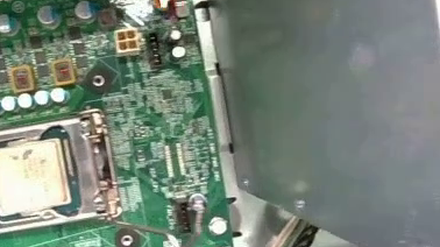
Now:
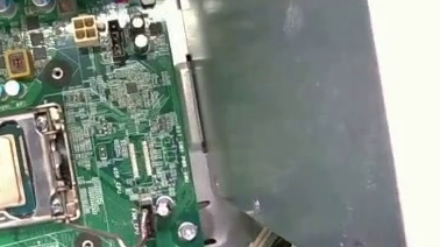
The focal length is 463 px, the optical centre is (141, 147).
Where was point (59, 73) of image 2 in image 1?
[100, 81]
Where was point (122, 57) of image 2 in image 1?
[159, 66]
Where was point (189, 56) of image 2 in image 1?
[217, 64]
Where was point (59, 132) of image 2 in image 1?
[101, 135]
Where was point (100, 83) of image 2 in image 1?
[138, 90]
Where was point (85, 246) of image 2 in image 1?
[124, 240]
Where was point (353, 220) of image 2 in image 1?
[416, 223]
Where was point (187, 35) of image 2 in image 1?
[216, 45]
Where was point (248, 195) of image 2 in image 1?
[289, 195]
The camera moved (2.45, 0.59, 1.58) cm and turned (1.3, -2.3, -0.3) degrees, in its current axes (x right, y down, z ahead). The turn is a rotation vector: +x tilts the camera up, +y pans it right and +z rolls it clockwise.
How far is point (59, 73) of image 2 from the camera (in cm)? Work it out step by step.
Match in image 1: (100, 81)
Lens distortion: small
Corrected for the turn = (100, 81) rotated by (-1.3, 2.3, 0.3) degrees = (119, 92)
Parallax in x = 119 − 59 = 60 px
Pixels from centre = 119 − 141 = -22 px
Depth = (focal length × move right − pixels from centre × move ahead) ÷ parallax = (463 × 2.45 − (-22) × 1.58) ÷ 60 = (1134.35 − (-34.76)) ÷ 60 = 1169.11 ÷ 60 = 19.5 cm
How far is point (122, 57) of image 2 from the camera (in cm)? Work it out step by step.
Match in image 1: (159, 66)
Lens distortion: small
Corrected for the turn = (159, 66) rotated by (-1.3, 2.3, 0.3) degrees = (178, 77)
Parallax in x = 178 − 122 = 56 px
Pixels from centre = 178 − 141 = 37 px
Depth = (focal length × move right − pixels from centre × move ahead) ÷ parallax = (463 × 2.45 − 37 × 1.58) ÷ 56 = (1134.35 − 58.46) ÷ 56 = 1075.89 ÷ 56 = 19.2 cm
